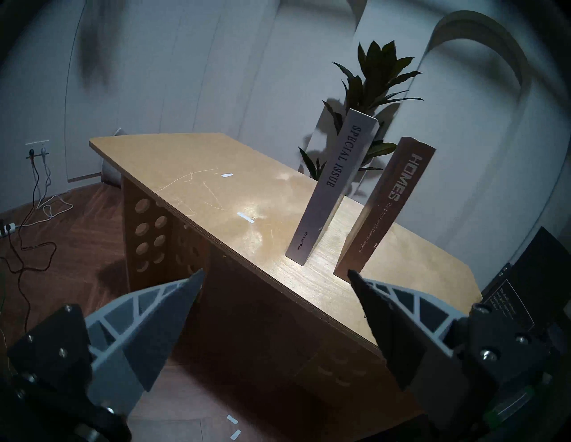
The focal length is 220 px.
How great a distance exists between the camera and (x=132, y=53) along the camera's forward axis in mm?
1258

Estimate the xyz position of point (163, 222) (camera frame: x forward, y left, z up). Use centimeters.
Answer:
(88.9, 49.0, -1.1)

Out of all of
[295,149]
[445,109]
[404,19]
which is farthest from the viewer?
[295,149]

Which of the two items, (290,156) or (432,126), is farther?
(290,156)

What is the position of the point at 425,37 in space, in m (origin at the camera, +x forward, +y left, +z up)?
(1.119, -0.962, 1.197)

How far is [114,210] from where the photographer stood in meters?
1.40

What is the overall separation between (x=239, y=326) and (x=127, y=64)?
187.6 cm

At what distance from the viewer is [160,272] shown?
1.02 metres

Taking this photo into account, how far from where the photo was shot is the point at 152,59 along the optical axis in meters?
1.41

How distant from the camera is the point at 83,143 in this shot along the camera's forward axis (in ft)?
4.34

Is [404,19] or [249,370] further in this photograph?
[404,19]

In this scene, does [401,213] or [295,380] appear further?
[401,213]

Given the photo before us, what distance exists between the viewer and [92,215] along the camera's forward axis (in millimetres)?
1279

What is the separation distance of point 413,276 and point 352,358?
0.40 metres

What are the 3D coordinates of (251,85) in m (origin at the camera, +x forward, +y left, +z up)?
(1.921, 0.266, 1.246)

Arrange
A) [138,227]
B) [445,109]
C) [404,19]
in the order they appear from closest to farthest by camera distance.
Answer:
[138,227] < [404,19] < [445,109]

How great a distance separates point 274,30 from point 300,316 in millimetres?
2276

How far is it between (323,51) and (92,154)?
6.490 ft

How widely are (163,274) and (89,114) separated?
1.26 metres

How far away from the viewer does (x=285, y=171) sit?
2.751 feet

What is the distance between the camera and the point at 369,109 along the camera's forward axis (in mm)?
1328

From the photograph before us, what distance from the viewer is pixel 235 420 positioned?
0.70m

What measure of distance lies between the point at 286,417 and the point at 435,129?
77.51 inches
